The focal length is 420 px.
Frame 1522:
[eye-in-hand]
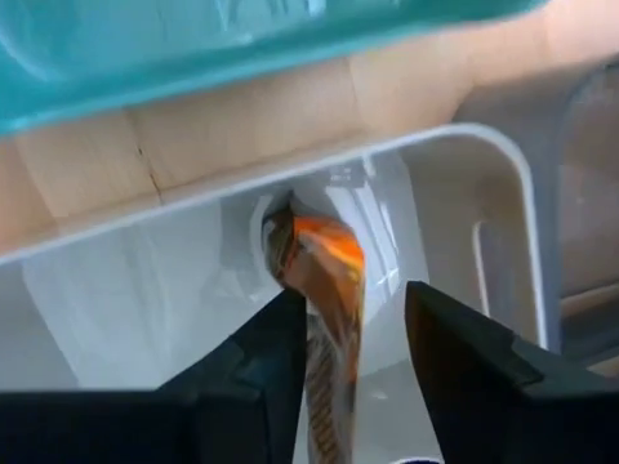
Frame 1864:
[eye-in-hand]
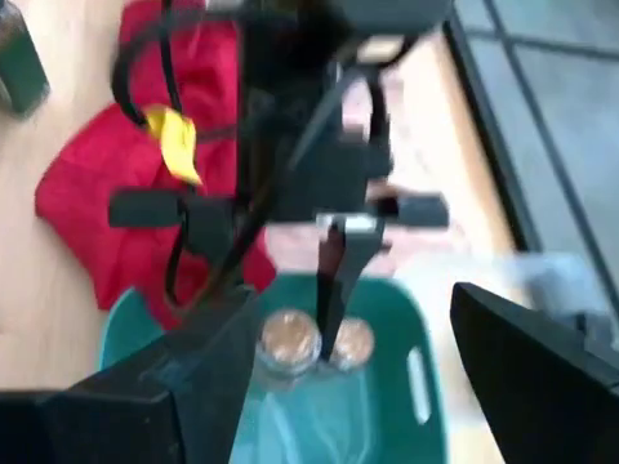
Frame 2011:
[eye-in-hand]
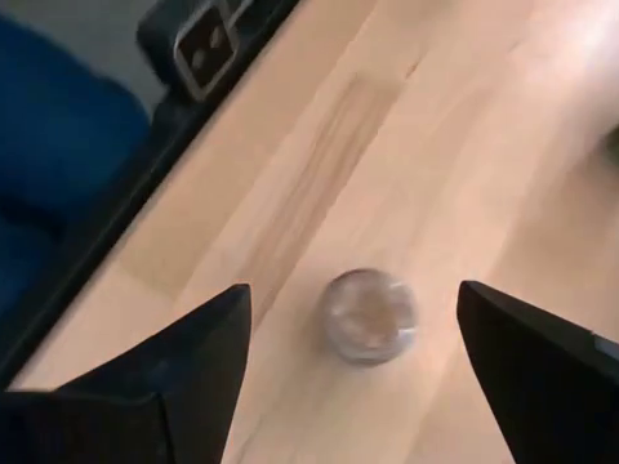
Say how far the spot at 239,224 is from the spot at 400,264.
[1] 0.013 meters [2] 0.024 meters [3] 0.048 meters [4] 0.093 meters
4
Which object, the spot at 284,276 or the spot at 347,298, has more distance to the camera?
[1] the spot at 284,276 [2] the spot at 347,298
1
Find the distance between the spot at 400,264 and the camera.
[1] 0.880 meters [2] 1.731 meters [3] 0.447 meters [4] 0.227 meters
4
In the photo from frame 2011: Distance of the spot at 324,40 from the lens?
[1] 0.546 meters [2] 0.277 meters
2
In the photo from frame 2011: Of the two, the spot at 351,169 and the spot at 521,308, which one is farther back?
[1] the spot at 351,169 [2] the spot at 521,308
1
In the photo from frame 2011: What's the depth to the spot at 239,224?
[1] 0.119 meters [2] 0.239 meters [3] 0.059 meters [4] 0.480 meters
2
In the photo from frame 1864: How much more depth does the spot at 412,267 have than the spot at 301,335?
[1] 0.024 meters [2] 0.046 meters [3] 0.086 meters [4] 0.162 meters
4
